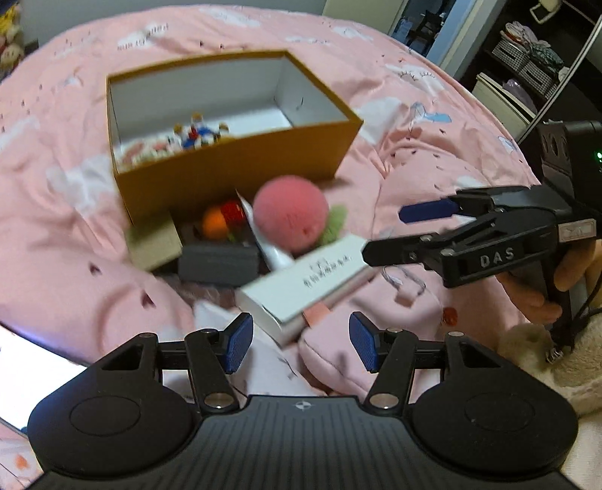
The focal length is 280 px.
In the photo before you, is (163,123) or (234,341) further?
(163,123)

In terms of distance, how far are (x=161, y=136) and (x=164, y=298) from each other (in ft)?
0.99

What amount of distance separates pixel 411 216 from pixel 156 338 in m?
0.23

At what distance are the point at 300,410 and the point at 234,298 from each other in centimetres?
18.8

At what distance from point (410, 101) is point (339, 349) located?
20.08 inches

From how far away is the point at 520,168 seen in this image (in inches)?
18.08

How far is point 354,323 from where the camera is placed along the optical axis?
0.13m

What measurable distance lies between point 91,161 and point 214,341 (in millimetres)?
368

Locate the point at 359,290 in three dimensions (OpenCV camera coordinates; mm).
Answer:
(56, 38, 271)

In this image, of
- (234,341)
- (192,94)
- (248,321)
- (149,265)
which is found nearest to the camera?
(234,341)

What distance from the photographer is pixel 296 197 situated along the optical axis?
0.27 m

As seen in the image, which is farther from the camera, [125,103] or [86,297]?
[125,103]

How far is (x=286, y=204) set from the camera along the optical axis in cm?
26.6

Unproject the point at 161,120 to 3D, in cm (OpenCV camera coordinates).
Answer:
(-23.0, -21.5, 38.1)

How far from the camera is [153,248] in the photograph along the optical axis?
0.834ft

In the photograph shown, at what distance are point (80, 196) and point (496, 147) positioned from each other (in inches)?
28.41

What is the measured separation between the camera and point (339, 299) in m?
0.25

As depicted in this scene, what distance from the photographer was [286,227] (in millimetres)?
265

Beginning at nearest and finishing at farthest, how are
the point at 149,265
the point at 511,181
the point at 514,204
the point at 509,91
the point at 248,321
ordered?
the point at 248,321 < the point at 514,204 < the point at 149,265 < the point at 511,181 < the point at 509,91

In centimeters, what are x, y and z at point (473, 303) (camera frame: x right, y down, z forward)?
(18.1, 5.4, 25.5)

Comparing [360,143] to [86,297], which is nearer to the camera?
[86,297]

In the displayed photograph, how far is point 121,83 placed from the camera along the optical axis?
28.0 cm

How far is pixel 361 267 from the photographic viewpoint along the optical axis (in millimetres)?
270
